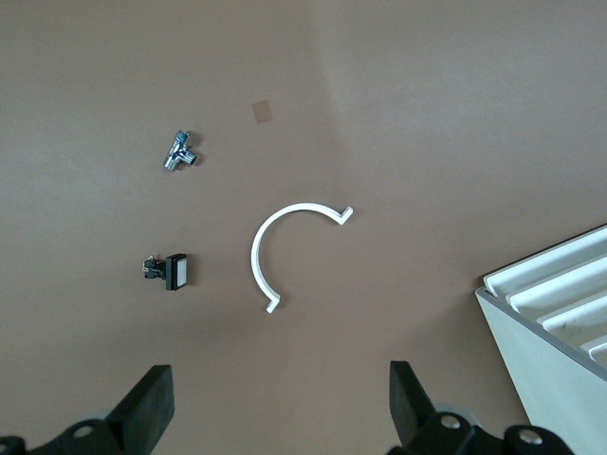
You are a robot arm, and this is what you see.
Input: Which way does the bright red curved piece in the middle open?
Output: The curved piece is white, not red, and it opens toward the right.
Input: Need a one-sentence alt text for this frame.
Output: A wrist-camera view of a few small parts lying on a plain brownish surface, with black gripper fingers at the bottom and a white container at the right.
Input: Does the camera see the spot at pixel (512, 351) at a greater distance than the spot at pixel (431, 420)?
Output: Yes.
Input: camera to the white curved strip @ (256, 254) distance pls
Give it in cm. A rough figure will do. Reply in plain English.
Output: Looks like 54 centimetres.
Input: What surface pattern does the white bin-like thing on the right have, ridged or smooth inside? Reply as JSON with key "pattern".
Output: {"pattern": "ridged"}
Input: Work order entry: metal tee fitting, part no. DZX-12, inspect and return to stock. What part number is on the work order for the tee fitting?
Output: DZX-12
